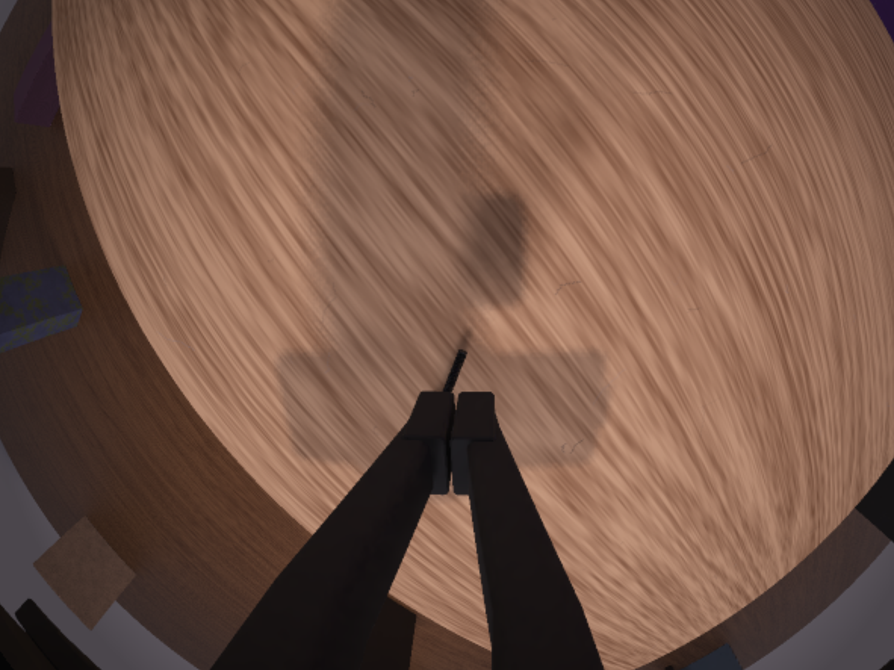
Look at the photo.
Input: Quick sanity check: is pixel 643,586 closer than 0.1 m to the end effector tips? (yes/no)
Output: No
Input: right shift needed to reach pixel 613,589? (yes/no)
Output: Yes
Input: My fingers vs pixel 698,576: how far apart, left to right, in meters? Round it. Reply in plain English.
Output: With respect to the gripper tips, the lateral displacement of pixel 698,576 is 0.17 m right.
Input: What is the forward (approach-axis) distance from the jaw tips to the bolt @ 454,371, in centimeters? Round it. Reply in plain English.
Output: Along where the gripper points, the separation between its tips and the bolt @ 454,371 is 3 cm.
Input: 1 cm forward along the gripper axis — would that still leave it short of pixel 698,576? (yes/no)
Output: Yes
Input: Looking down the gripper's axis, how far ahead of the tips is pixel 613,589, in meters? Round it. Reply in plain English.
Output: Along where the gripper points, the separation between its tips and pixel 613,589 is 0.03 m.
